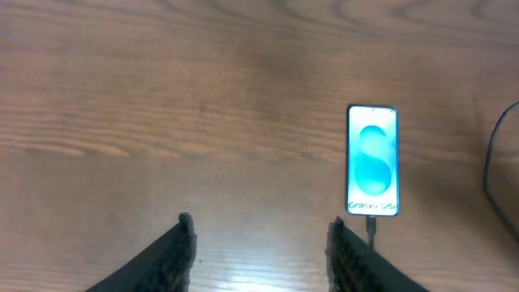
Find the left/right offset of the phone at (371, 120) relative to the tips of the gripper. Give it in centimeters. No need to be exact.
16 centimeters right
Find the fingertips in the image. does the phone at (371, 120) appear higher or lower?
higher
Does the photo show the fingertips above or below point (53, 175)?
below
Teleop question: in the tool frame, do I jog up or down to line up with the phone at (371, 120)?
down
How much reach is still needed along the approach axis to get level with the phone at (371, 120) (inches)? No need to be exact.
12 inches
